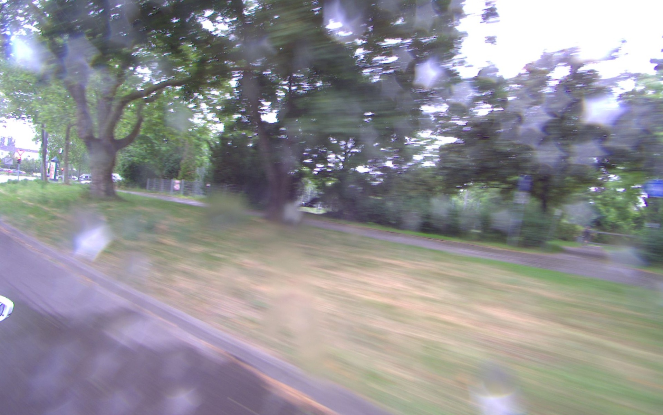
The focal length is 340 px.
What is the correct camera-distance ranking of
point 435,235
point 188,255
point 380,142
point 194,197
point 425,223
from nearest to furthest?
point 380,142, point 188,255, point 435,235, point 425,223, point 194,197

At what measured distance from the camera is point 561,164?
12.7m

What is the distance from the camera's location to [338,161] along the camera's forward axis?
21.1 m

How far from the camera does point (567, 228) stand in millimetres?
39175

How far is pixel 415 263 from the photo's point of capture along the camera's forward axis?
6.89m

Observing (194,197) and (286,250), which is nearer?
(286,250)

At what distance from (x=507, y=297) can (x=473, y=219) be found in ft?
33.3

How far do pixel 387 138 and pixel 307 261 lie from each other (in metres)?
2.71

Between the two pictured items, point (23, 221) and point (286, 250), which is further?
point (23, 221)

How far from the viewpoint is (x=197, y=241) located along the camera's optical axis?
26.1 ft

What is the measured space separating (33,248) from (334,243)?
6.81m

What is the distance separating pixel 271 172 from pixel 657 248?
12.7m

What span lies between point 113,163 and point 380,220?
1336 cm

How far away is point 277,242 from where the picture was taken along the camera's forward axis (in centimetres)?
806

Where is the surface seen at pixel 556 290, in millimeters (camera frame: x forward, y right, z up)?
(5555, 3645, -1154)

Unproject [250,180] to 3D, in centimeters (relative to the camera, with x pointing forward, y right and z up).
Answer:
(2262, -548, 235)

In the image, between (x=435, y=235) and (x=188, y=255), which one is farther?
(x=435, y=235)

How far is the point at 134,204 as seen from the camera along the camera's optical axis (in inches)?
577

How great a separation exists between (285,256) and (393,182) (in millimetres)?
12682

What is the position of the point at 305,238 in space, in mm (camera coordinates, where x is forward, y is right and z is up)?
(8989, -717, -551)

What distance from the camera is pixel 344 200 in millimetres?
18893

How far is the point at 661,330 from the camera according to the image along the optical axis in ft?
13.8

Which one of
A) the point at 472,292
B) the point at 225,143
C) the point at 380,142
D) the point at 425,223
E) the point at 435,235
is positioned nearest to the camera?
the point at 472,292
